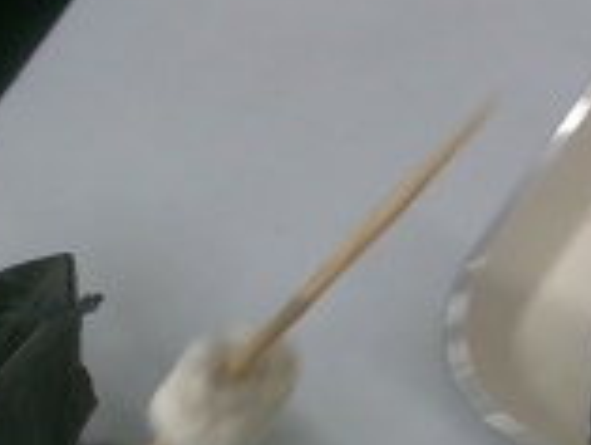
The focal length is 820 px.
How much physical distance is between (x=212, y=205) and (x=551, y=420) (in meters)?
0.148

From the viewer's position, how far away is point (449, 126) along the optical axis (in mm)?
239

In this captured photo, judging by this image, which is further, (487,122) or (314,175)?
(314,175)

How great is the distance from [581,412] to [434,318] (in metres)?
0.046

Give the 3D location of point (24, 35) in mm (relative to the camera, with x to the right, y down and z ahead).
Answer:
(-163, -111, 491)

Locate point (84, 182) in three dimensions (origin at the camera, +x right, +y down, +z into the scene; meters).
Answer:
(-0.090, -0.017, 0.347)

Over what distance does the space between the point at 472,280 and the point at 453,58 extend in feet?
0.297

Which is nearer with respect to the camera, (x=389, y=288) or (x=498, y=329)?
(x=498, y=329)

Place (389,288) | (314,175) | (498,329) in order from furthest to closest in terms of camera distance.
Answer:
(314,175) > (389,288) > (498,329)

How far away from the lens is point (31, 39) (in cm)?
48.3

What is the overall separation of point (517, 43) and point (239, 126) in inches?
4.12

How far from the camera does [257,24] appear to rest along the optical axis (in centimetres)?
32.5

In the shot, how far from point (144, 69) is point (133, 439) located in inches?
6.89

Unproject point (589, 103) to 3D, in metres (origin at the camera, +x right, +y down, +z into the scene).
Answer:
(0.066, -0.027, 0.191)

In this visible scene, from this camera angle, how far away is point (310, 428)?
215 mm

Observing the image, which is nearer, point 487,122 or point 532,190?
point 532,190

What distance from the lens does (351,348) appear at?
220 mm

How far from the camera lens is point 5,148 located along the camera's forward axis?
0.412 m

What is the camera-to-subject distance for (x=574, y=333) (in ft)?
0.601

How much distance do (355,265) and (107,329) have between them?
10.4 cm

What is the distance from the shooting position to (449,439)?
0.624ft

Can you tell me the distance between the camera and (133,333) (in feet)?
0.913

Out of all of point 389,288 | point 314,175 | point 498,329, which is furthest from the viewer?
point 314,175
